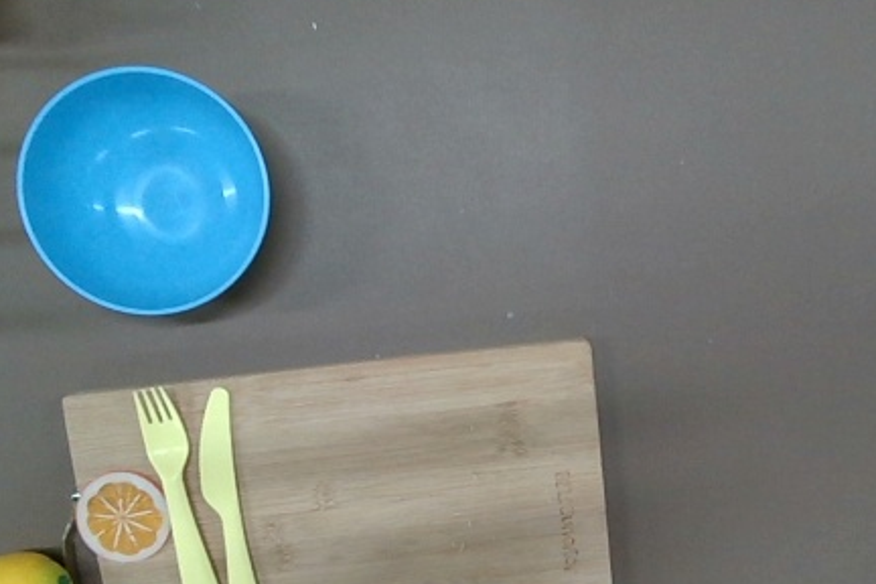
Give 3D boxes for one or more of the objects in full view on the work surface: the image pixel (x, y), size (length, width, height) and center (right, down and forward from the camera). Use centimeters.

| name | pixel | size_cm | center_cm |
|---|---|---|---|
| blue bowl | [142, 189] | [13.2, 12.8, 4.9] | [-16.3, -5.6, 48.3] |

